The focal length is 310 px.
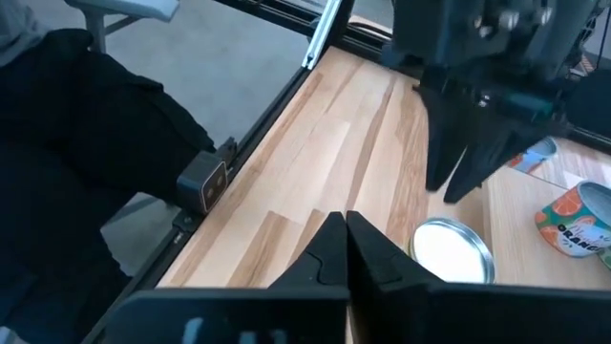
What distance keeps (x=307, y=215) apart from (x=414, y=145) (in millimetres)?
222

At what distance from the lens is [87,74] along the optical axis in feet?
1.972

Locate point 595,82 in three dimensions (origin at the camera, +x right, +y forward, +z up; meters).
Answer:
(0.149, 0.161, 0.048)

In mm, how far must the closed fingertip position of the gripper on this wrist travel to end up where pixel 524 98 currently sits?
144

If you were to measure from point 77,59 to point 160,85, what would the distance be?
155 mm

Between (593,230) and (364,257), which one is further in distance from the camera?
(593,230)

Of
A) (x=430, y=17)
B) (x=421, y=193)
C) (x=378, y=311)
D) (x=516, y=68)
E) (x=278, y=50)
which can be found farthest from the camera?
(x=278, y=50)

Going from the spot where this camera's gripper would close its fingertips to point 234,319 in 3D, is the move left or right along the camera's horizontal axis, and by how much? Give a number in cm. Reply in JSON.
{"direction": "left", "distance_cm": 1.9}

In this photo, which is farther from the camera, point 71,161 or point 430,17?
point 71,161

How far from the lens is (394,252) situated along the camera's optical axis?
7.4cm

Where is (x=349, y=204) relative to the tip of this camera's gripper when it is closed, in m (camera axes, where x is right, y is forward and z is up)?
(0.038, 0.267, -0.017)

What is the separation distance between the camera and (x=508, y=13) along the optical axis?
0.141 m

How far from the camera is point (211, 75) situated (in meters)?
1.831

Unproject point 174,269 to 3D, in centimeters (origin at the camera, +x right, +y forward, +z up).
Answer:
(-12.5, 28.3, -8.7)

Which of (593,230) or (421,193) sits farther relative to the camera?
(421,193)

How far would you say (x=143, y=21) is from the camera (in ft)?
6.728

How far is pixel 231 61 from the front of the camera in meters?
1.963

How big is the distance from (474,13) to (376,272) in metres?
0.131

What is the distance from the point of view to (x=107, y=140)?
23.79 inches

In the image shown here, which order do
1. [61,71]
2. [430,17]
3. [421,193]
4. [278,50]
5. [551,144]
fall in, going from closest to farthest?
1. [430,17]
2. [421,193]
3. [551,144]
4. [61,71]
5. [278,50]

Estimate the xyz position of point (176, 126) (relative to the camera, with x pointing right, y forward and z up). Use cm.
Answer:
(-29.4, 67.8, 10.5)

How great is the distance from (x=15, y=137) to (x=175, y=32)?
1830 mm

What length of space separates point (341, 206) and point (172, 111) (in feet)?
1.652

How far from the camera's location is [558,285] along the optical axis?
12.20 inches

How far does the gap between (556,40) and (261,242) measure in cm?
27.7

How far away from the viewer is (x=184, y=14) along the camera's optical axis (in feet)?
7.262

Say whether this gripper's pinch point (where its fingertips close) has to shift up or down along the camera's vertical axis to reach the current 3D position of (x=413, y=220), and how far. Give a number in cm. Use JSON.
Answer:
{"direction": "down", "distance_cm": 3.8}
